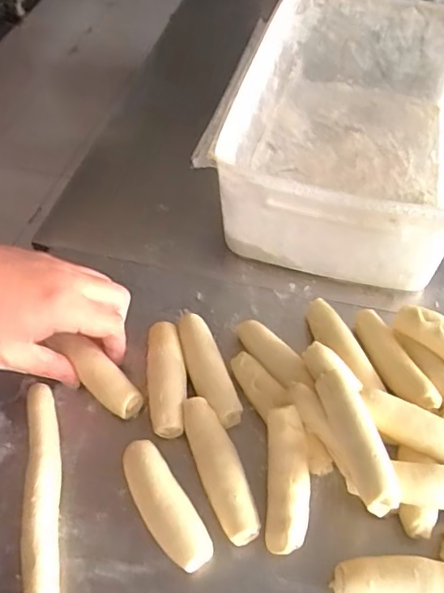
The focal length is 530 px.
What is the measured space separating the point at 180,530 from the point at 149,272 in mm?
262

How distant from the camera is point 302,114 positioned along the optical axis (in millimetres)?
690

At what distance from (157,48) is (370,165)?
0.574m

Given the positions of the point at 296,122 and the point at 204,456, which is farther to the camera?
the point at 296,122

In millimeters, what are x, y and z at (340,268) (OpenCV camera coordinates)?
(113, -26, 496)

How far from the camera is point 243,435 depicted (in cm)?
40.9

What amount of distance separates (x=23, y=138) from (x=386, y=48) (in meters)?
1.716

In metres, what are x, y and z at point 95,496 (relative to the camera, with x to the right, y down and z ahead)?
(-0.093, 0.147, 0.384)

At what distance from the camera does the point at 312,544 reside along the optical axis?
0.355 metres

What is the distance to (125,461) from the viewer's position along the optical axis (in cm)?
38.0

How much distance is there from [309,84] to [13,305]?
0.526m

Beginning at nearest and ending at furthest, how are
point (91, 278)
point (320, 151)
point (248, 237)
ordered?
point (91, 278) → point (248, 237) → point (320, 151)

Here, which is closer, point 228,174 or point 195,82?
point 228,174

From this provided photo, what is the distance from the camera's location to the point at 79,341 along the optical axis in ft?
1.432

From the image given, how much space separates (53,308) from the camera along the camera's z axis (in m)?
0.381

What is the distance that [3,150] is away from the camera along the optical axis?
195.3 cm

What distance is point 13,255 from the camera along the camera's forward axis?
0.401m

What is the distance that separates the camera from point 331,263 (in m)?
0.493

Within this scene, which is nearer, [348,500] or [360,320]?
[348,500]

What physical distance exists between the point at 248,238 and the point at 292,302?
0.076m

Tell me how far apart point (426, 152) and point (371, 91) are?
139 mm

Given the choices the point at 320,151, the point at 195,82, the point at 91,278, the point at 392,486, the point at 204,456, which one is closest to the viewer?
the point at 392,486

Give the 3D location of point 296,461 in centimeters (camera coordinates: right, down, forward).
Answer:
(5.2, 11.6, 35.8)
